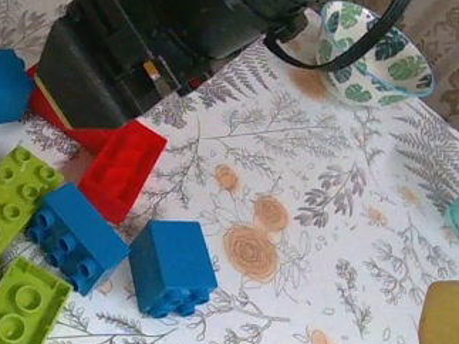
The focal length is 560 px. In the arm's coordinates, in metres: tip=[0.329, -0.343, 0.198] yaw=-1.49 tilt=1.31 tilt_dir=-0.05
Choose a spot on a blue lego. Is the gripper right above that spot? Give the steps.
Blue lego: at (172, 269)
Going straight down, the gripper lands: below the image
Error right in the image: about 0.068 m
Error up in the image: about 0.107 m
Image right, in the arm's axes = (cos(yaw), sin(yaw)) = (cos(-1.49), sin(-1.49)) = (0.081, -0.997)
Image up, in the arm's axes = (-sin(yaw), cos(yaw)) = (0.997, 0.081)
Move = error right * image right + error up * image up = 0.068 * (0.081, -0.997) + 0.107 * (0.997, 0.081) = (0.112, -0.059) m
New position = tip + move = (0.329, -0.343) + (0.112, -0.059) = (0.441, -0.402) m
Length of the move = sqrt(0.112^2 + (-0.059)^2) = 0.127 m
Lined up (within 0.02 m)? 0.127 >= 0.02, so no
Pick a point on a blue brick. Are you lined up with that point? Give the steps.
Blue brick: at (80, 243)
Going straight down, the gripper lands: below the image
Error right in the image: about 0.019 m
Error up in the image: about 0.109 m
Image right, in the arm's axes = (cos(yaw), sin(yaw)) = (cos(-1.49), sin(-1.49)) = (0.081, -0.997)
Image up, in the arm's axes = (-sin(yaw), cos(yaw)) = (0.997, 0.081)
Move = error right * image right + error up * image up = 0.019 * (0.081, -0.997) + 0.109 * (0.997, 0.081) = (0.110, -0.010) m
New position = tip + move = (0.329, -0.343) + (0.110, -0.010) = (0.439, -0.353) m
Length of the move = sqrt(0.110^2 + (-0.010)^2) = 0.110 m
Lined up (within 0.02 m)? 0.110 >= 0.02, so no
